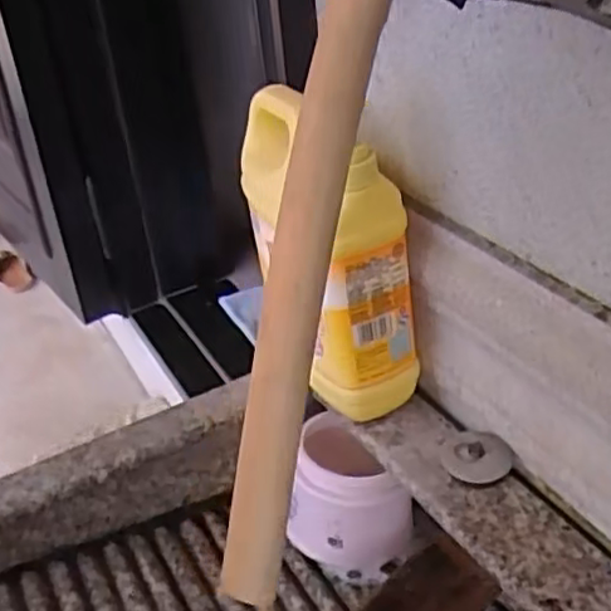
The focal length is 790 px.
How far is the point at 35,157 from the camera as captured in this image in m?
1.53

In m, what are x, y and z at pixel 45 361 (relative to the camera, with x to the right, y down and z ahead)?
(-0.663, 0.140, 2.035)

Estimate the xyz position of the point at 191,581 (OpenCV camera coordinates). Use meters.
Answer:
(-0.083, 0.199, 0.590)

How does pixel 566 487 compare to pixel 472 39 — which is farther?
pixel 566 487

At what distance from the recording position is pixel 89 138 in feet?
4.70

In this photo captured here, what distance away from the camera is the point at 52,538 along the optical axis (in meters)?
0.58

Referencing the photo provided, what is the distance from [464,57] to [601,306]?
6.46 inches

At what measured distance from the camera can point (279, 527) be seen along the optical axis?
31.4 centimetres

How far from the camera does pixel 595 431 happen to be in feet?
1.45

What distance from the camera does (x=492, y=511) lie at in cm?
51.0

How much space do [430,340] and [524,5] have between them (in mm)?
258

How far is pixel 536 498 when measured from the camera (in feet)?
1.69

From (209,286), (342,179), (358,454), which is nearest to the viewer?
(342,179)

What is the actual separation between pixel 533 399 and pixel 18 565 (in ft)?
1.24

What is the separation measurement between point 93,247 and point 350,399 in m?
1.13

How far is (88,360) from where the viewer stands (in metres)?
2.01

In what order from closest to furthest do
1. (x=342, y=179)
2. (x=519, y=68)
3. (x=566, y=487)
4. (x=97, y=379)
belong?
1. (x=342, y=179)
2. (x=519, y=68)
3. (x=566, y=487)
4. (x=97, y=379)

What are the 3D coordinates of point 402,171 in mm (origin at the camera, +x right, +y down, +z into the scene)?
(67, -92, 533)

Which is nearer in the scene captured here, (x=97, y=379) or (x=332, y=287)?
(x=332, y=287)

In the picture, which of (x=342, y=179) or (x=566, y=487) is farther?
(x=566, y=487)

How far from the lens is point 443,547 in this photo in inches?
22.72

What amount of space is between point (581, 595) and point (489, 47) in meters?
0.31

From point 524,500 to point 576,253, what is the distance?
176 mm
